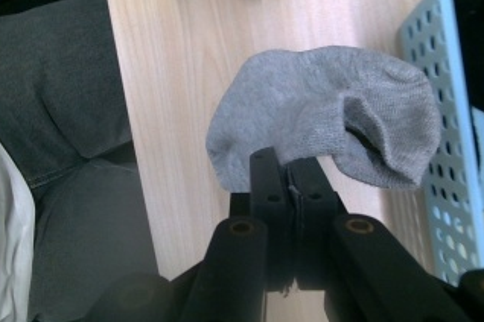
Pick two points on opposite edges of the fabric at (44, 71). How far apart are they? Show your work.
Real size ≈ 18.1 cm
Edges: (24, 12), (76, 166)
Apparent size = √((76 - 24)² + (166 - 12)²) = 163 px
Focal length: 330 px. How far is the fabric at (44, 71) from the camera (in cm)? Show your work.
Depth = focal length · real size / apparent size = 330 · 18.1 / 163 = 36.6 cm
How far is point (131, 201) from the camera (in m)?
0.384
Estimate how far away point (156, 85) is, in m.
0.261
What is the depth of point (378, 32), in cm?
23.9
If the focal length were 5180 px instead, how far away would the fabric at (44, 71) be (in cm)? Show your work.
Depth = focal length · real size / apparent size = 5180 · 18.1 / 163 = 575.2 cm
